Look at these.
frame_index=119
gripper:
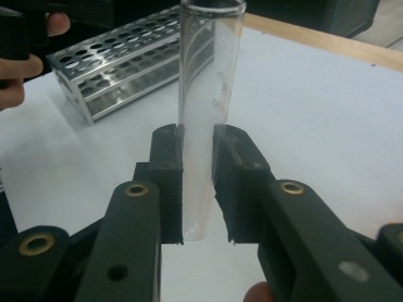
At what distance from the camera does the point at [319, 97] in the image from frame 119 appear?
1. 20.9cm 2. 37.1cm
2. 37.1cm
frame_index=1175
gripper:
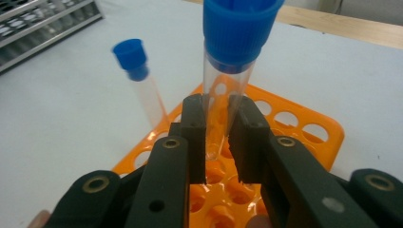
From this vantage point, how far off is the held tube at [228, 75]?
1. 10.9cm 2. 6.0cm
2. 6.0cm
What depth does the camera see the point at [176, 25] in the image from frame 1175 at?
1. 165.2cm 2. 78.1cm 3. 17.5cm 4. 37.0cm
4. 37.0cm
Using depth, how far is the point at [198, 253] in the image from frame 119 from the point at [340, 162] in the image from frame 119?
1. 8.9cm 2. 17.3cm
2. 17.3cm
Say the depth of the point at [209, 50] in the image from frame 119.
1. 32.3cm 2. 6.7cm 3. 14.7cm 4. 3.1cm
2. 6.7cm
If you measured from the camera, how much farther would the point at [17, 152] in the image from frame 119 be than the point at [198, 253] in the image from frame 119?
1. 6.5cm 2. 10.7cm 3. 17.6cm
2. 10.7cm
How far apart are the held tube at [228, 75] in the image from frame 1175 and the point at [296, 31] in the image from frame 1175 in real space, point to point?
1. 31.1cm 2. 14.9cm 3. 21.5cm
1. 31.1cm
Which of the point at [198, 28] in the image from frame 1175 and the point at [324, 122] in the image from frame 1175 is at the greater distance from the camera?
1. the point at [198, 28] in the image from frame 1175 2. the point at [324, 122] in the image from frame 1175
1. the point at [198, 28] in the image from frame 1175
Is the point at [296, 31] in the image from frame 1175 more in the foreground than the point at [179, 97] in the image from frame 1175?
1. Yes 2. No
2. No
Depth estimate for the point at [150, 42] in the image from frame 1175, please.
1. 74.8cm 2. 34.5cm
2. 34.5cm
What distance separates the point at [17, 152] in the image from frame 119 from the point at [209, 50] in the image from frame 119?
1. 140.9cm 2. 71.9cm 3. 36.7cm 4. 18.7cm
3. 36.7cm
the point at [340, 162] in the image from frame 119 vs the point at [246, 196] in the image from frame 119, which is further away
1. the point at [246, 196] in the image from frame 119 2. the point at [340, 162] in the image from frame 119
2. the point at [340, 162] in the image from frame 119
